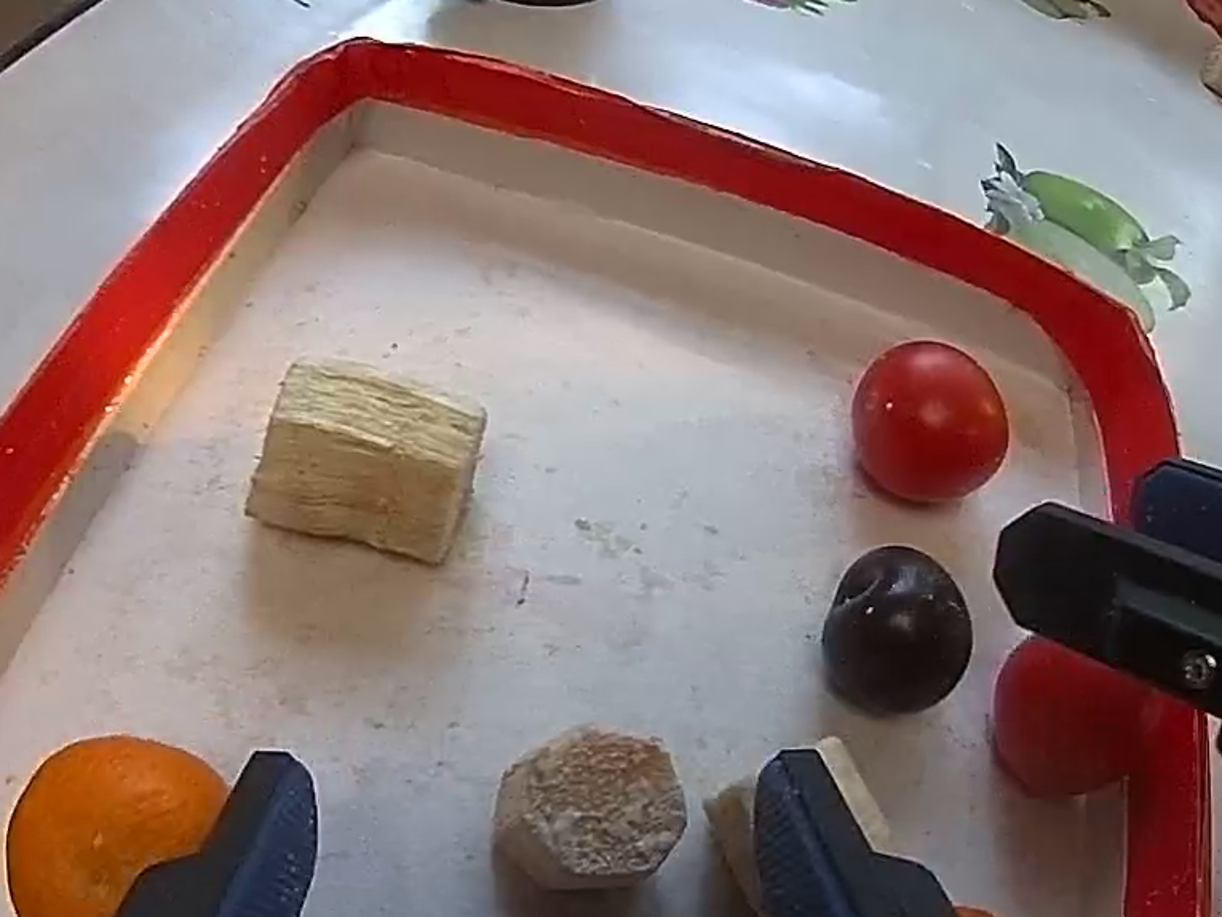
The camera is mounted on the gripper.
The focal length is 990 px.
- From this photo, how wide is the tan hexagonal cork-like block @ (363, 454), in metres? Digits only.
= 0.034
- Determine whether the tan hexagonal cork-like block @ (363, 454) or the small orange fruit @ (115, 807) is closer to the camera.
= small orange fruit
